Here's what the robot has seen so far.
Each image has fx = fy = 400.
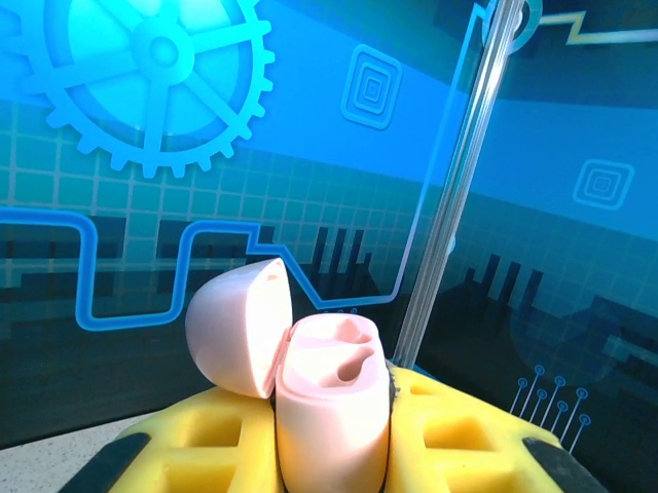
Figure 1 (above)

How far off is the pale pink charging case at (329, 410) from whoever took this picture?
6.0 cm
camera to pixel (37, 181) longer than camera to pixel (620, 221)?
no
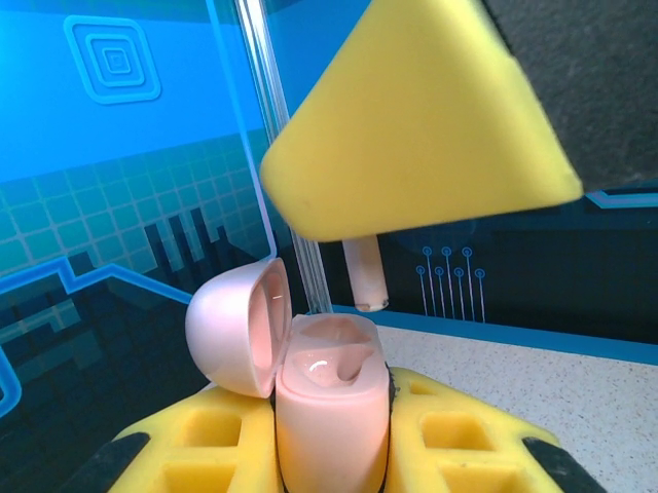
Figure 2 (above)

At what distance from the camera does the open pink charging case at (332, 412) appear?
5.9 cm
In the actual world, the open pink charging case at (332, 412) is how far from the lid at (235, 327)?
2.0 cm
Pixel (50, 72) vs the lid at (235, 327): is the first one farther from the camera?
yes
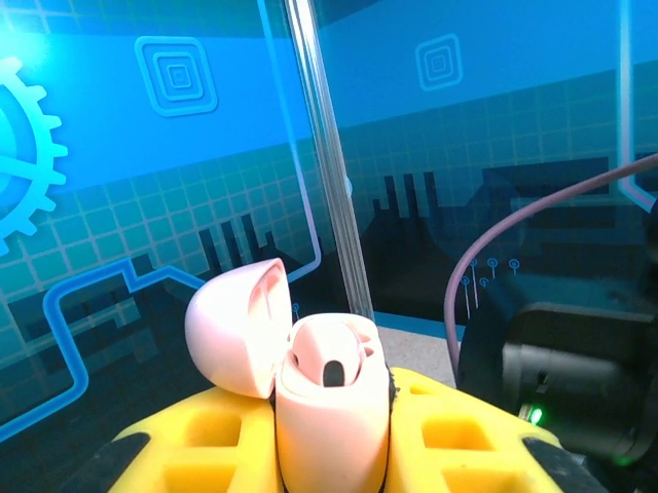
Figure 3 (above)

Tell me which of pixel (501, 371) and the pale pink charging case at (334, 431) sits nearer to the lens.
the pale pink charging case at (334, 431)
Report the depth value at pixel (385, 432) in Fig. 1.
6.5 cm
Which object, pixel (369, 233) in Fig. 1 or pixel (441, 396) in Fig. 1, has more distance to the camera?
pixel (369, 233) in Fig. 1
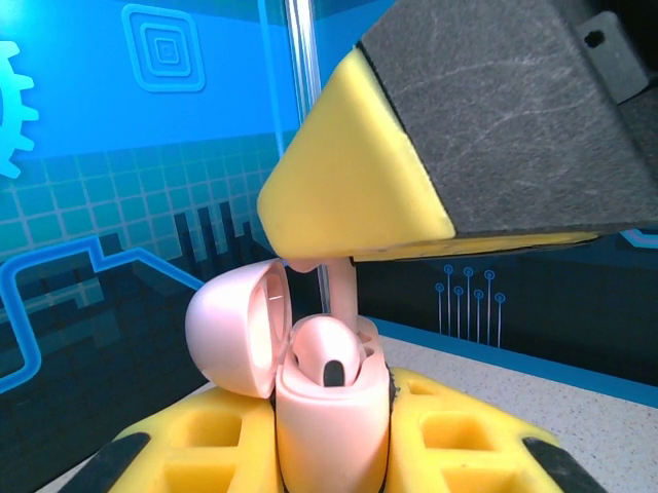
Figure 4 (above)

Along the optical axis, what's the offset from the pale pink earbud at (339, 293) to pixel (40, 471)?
42.1 cm
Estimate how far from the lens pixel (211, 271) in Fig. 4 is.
68.2 cm
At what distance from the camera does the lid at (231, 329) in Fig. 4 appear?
6.5 cm
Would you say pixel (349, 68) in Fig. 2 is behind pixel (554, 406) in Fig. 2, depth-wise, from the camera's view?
no
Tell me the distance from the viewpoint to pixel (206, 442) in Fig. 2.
6.7 cm
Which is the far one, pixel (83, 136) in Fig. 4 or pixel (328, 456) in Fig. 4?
pixel (83, 136) in Fig. 4
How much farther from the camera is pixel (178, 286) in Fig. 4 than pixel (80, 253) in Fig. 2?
9.6 cm
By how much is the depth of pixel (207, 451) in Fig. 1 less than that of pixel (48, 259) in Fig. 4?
43.9 cm
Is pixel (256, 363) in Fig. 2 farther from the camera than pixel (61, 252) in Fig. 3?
no
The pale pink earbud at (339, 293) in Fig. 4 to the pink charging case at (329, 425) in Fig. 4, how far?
3.0 cm
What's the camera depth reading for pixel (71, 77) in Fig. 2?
53.0 cm
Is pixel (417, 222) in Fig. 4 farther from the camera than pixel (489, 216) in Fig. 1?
no
